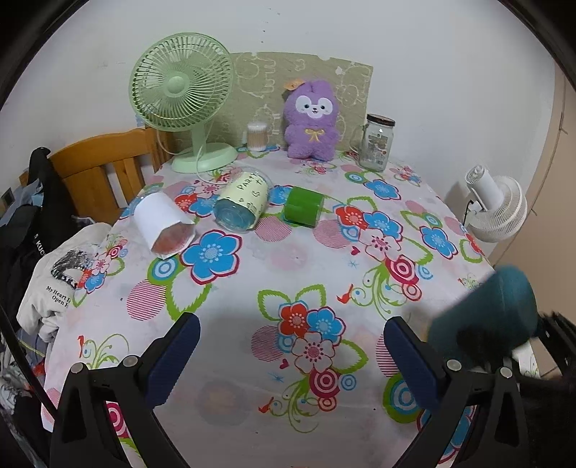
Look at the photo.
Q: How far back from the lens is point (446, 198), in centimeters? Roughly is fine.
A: 73 centimeters
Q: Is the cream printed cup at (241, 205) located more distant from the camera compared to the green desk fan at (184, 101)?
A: nope
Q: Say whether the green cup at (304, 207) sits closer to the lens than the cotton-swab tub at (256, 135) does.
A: yep
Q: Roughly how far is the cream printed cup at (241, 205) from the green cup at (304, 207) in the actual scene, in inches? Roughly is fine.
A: 3 inches
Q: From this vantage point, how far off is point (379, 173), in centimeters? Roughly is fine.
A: 51 centimeters
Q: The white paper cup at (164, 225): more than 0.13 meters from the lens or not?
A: yep
